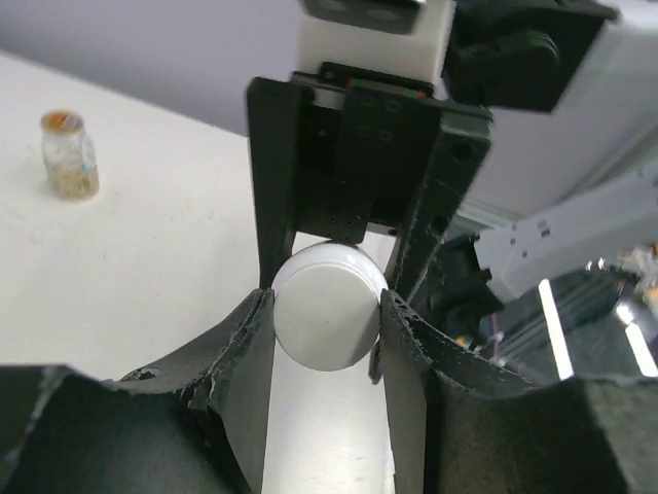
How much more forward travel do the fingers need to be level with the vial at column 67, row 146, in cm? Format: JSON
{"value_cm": 27.2}
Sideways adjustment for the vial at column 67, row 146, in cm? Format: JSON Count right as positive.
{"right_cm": -28.3}
